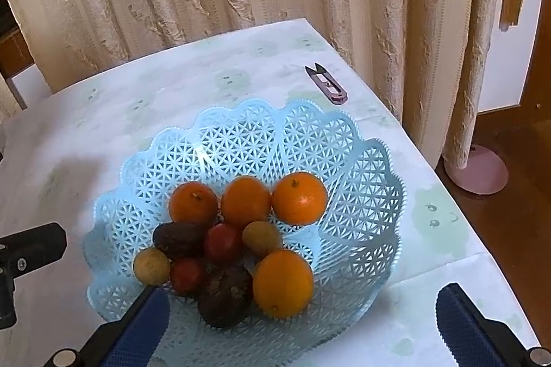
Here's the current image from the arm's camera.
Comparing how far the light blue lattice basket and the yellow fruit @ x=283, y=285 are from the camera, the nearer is the yellow fruit.
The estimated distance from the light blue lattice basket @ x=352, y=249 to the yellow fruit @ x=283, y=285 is 55 mm.
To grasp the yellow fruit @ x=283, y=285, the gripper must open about 34 mm.
